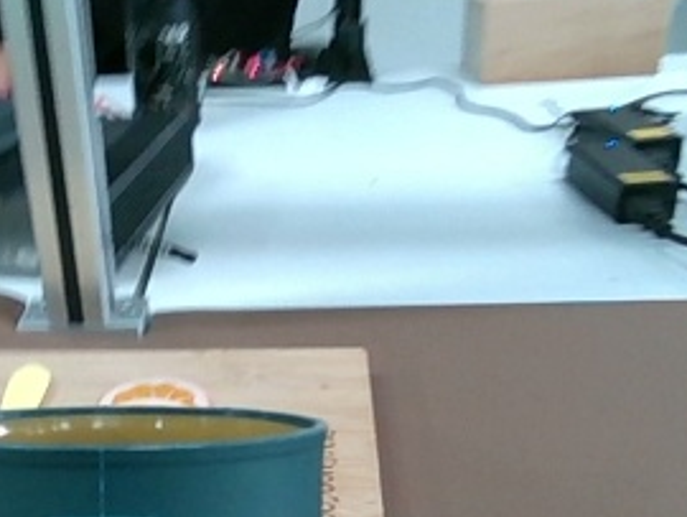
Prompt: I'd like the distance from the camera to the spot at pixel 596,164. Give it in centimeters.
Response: 83.7cm

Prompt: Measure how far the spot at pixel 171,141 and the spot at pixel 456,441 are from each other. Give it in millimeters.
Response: 439mm

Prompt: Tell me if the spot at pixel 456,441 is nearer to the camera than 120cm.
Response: yes

